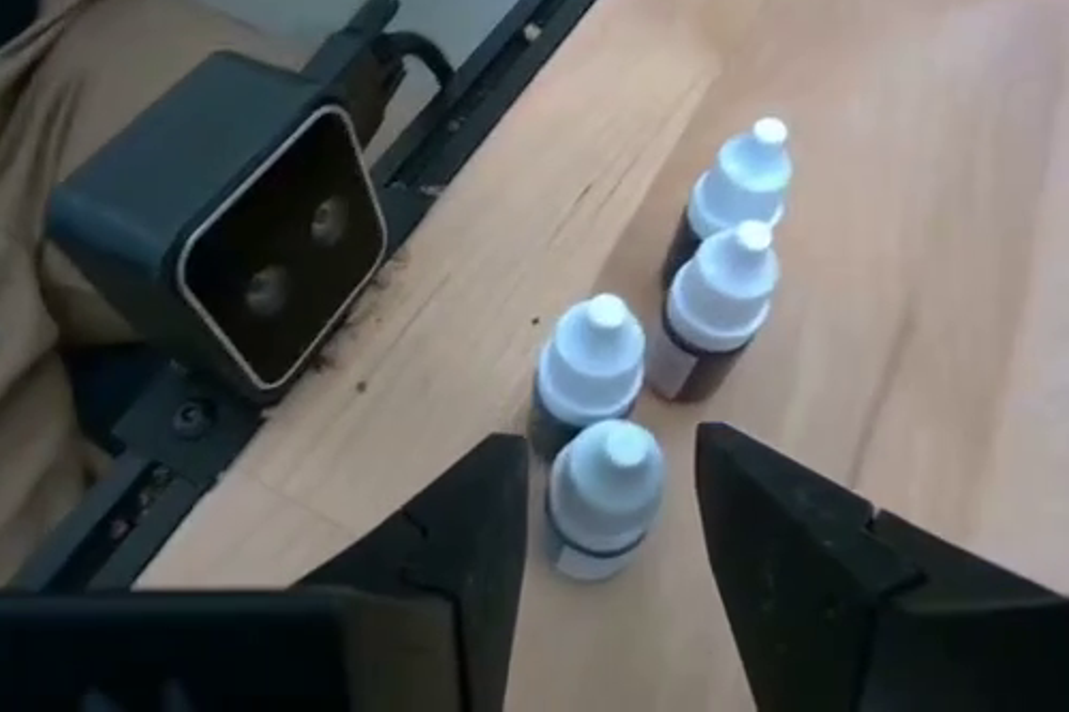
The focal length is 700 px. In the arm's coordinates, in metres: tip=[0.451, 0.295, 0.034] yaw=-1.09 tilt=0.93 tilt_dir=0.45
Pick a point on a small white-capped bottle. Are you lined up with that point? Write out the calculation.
Small white-capped bottle: at (589, 379)
Where the gripper would land if it went straight down: (616, 448)
Offset right in the picture ≈ -0.005 m
Offset up in the picture ≈ 0.008 m
Picture right, in the arm's axes = (cos(yaw), sin(yaw)) = (cos(-1.09), sin(-1.09)) = (0.462, -0.887)
Picture up, in the arm's axes = (-sin(yaw), cos(yaw)) = (0.887, 0.462)
Move = offset right · picture right + offset up · picture up = -0.005 · (0.462, -0.887) + 0.008 · (0.887, 0.462) = (0.005, 0.008) m
Target = tip + move = (0.451, 0.295) + (0.005, 0.008) = (0.456, 0.303) m
Length of the move = √(0.005² + 0.008²) = 0.009 m
Lined up (within 0.02 m)? 0.009 < 0.02, so yes
